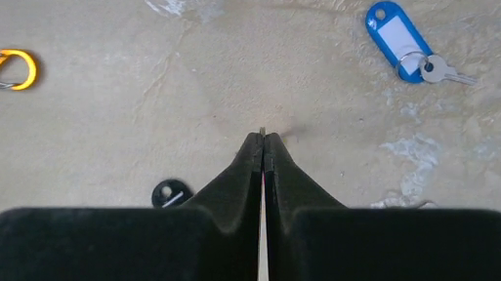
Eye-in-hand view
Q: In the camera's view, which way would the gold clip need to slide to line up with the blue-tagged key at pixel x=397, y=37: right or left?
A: Right.
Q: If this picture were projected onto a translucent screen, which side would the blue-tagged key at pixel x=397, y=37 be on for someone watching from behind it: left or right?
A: Left.
